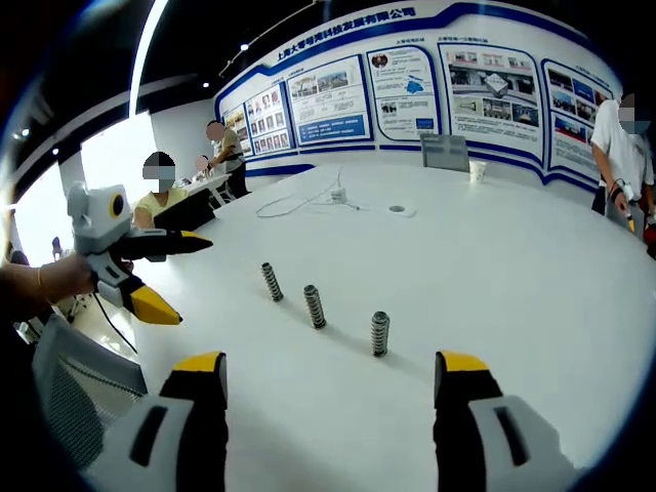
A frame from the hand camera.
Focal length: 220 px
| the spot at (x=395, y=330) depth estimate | 22.0 cm |
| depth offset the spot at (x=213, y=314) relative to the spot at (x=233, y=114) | -297.6 cm |
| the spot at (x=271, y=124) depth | 287.7 cm |
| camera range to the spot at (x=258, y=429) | 13.7 cm |
